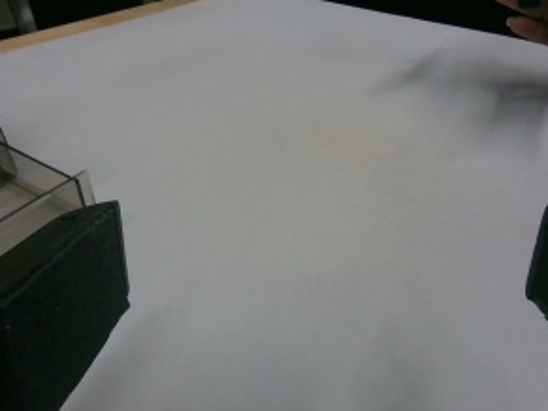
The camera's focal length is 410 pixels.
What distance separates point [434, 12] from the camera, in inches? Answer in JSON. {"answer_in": 25.3}
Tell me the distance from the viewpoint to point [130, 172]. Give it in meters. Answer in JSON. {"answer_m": 0.253}
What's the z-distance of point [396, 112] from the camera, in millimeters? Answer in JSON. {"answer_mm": 332}
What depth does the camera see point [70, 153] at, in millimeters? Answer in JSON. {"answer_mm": 267}
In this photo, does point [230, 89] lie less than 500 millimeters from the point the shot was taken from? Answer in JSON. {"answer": true}
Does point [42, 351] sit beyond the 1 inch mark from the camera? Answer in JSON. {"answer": true}
